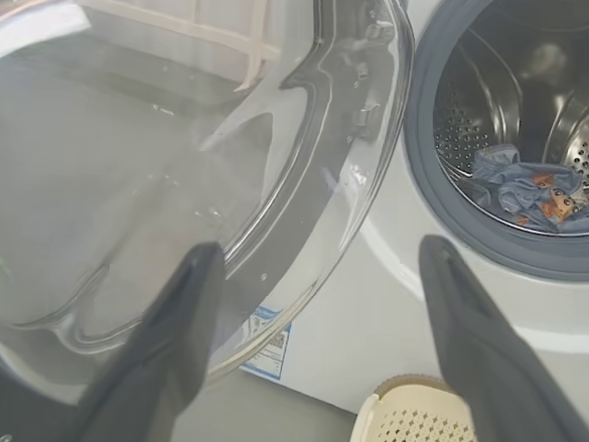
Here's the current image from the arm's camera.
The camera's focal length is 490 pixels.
Q1. How far back from the lens is the spot at pixel (x=562, y=242)?
A1. 50.0 cm

Q2. Which is farther away in this picture, the spot at pixel (x=255, y=428) or the spot at pixel (x=563, y=417)?
A2. the spot at pixel (x=255, y=428)

Q3. What's the range from the camera to the spot at pixel (x=493, y=339)?
A3. 7.2 cm

Q4. The spot at pixel (x=349, y=306) vs the spot at pixel (x=326, y=420): is the first one nearer the camera? Answer yes or no.
A4. yes

Q5. From where this photo was taken, how far away is the spot at pixel (x=509, y=266)?
A5. 50.5 cm

